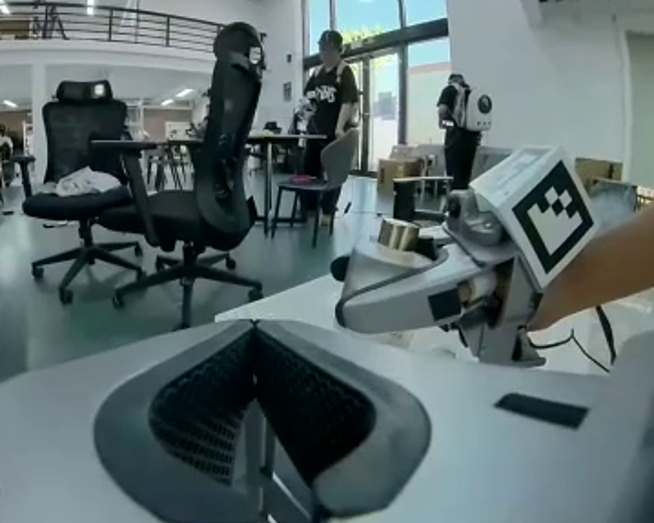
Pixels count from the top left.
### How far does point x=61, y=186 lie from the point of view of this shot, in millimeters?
890

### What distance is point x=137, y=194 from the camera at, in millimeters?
719

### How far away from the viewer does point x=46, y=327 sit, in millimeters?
761

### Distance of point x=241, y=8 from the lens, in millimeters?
4261

